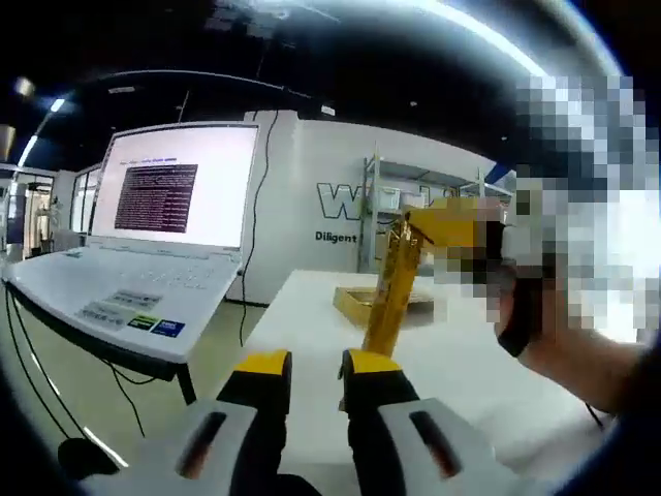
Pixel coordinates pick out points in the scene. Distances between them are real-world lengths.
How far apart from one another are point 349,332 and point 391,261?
326 mm

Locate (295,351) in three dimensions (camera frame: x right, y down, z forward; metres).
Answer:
(-0.044, 0.163, 0.320)

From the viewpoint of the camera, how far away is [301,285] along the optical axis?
30.15 inches

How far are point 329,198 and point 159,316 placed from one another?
2716 millimetres

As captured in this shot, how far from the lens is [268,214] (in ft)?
8.376

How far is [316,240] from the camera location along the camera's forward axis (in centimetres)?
275.5

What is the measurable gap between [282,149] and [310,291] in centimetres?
231.3

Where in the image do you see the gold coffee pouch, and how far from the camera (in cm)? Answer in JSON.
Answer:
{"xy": [397, 289], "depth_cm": 12.1}

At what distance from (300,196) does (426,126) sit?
2.066 metres

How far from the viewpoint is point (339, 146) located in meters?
2.692

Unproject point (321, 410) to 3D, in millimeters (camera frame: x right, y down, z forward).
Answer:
(-2, 175, 190)

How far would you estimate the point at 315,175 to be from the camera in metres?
2.694

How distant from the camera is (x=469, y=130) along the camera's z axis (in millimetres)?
2239

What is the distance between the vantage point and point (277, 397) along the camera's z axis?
0.224 feet

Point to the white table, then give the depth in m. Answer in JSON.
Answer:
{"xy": [454, 363], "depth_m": 0.273}

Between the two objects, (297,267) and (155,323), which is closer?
(155,323)

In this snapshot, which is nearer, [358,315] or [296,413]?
[296,413]

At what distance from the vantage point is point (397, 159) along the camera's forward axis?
274.4 cm

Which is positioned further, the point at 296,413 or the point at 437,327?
the point at 437,327
